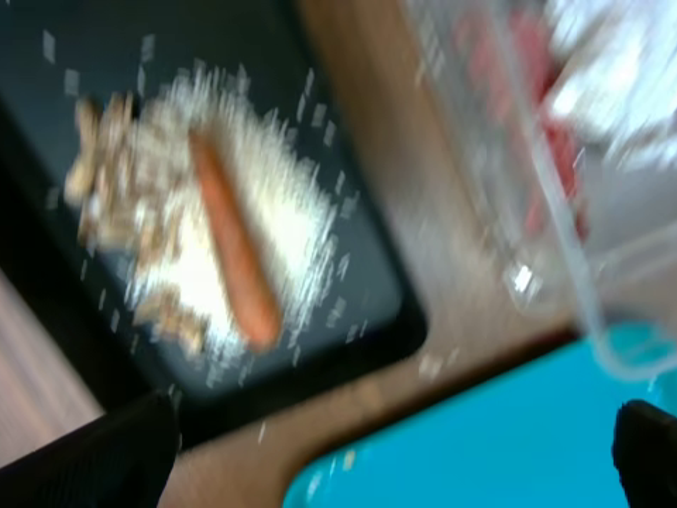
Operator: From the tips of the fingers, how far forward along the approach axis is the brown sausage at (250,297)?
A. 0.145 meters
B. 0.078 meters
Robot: A
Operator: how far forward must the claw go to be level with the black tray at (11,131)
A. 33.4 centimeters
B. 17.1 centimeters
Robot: B
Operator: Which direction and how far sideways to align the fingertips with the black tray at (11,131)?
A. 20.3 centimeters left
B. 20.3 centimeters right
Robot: A
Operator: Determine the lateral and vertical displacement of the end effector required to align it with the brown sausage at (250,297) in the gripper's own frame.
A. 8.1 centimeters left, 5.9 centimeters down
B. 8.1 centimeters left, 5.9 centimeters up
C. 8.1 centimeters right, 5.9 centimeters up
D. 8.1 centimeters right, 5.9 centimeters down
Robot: A
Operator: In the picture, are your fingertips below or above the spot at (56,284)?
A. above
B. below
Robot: B
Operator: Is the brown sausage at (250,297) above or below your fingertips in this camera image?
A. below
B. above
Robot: B
